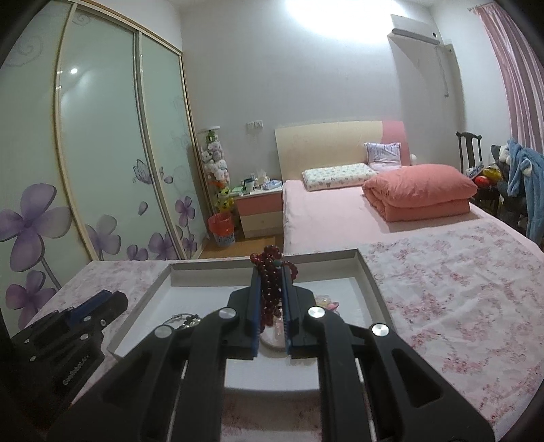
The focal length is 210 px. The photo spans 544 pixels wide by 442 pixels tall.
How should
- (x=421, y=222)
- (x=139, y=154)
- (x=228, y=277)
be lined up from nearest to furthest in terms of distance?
1. (x=228, y=277)
2. (x=421, y=222)
3. (x=139, y=154)

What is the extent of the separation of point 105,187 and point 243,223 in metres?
1.379

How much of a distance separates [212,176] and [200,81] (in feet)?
3.725

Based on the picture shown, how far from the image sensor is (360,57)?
63.89 inches

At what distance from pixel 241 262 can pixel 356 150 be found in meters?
2.058

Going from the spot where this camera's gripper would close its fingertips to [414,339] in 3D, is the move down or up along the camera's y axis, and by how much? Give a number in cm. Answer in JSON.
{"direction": "down", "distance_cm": 9.4}

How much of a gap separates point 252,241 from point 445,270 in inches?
74.44

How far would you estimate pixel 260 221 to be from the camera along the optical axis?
2063 millimetres

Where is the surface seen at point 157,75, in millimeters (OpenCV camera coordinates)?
(-1024, -1315, 1325)

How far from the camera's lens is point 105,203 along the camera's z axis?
0.917 metres

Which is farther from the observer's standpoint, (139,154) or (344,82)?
(344,82)

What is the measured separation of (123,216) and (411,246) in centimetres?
139.4

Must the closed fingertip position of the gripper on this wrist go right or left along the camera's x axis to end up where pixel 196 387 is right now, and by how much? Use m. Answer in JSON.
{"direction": "left", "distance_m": 0.022}

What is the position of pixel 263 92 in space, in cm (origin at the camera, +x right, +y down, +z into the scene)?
(-7.7, -135.0, 189.3)

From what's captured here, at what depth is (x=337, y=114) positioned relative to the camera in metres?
1.920

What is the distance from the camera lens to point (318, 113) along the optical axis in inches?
76.33

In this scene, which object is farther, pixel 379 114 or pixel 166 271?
pixel 379 114

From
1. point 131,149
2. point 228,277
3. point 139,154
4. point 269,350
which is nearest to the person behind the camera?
point 269,350

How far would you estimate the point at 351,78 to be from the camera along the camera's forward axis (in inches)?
68.70

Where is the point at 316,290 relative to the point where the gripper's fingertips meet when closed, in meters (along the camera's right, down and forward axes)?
(0.063, 0.060, 0.150)

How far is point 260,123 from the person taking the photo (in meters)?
2.023

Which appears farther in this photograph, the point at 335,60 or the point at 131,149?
the point at 335,60

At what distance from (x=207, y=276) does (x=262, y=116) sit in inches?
80.50

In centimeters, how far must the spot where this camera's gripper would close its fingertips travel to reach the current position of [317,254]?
19.4

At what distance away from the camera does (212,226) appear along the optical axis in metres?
2.008

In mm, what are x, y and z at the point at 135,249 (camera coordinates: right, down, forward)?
(-878, 178, 1141)

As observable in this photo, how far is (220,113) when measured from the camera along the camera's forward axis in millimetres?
1996
